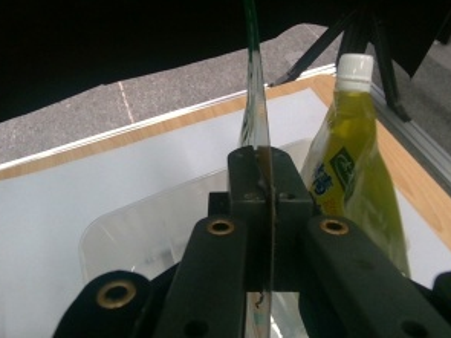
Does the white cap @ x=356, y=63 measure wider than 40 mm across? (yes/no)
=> No.
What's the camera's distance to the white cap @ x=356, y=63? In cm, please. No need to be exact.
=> Roughly 19 cm from the viewpoint.
